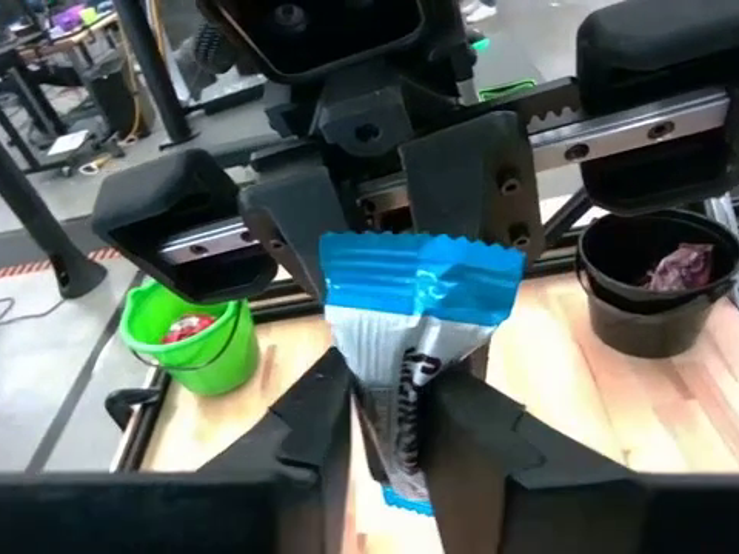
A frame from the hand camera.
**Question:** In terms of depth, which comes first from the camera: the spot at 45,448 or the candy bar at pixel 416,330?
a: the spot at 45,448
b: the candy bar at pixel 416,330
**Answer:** b

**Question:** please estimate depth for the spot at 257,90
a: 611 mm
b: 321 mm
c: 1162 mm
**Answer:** c

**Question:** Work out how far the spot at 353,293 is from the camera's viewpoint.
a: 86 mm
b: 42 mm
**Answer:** a

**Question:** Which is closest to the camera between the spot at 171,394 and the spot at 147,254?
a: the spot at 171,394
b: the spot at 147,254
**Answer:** b

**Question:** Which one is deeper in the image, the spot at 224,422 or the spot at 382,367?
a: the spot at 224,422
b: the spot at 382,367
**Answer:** a

